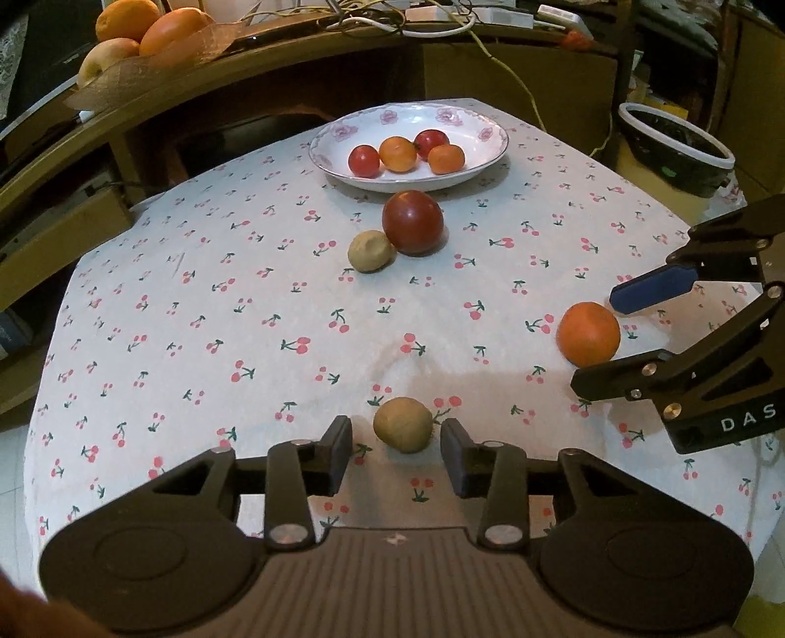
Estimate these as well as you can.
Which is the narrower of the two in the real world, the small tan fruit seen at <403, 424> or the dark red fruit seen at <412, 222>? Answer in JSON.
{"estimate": "small tan fruit"}
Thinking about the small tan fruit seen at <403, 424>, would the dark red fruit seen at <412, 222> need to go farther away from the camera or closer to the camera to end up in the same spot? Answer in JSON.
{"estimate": "closer"}
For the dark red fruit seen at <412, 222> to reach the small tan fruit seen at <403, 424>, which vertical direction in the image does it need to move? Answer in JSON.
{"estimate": "down"}
